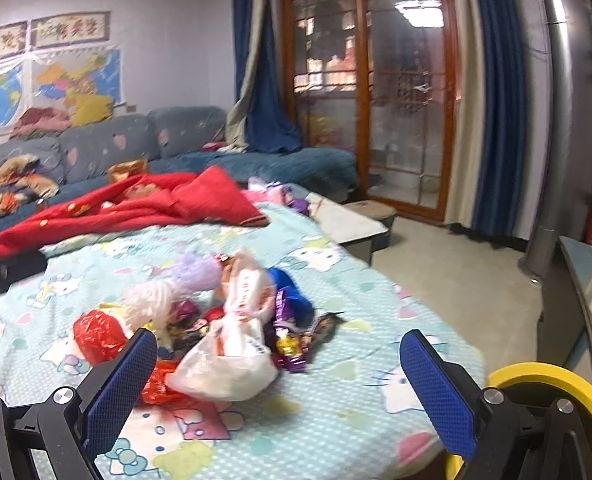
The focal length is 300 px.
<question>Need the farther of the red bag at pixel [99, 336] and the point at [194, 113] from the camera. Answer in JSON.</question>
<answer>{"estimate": "point at [194, 113]"}</answer>
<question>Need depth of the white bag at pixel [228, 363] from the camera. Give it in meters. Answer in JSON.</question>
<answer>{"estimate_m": 0.189}</answer>
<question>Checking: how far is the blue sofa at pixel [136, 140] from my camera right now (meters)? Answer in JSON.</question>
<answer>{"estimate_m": 2.342}</answer>
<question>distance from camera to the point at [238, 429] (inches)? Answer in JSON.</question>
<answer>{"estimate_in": 7.5}</answer>
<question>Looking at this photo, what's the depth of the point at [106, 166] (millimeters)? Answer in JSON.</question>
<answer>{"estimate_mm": 2128}</answer>
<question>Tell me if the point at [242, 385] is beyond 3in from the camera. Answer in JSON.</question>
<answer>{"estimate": true}</answer>
